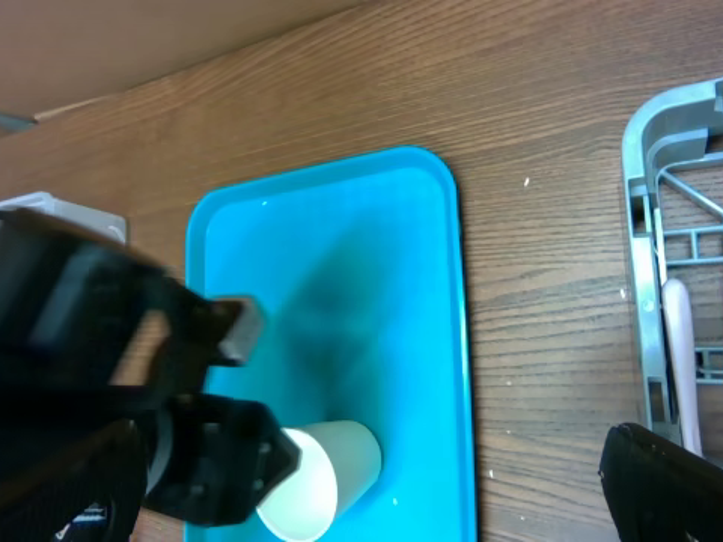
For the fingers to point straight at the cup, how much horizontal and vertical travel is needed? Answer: Left: 2.4 cm, then down: 18.6 cm
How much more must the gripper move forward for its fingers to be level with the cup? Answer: 17.1 cm
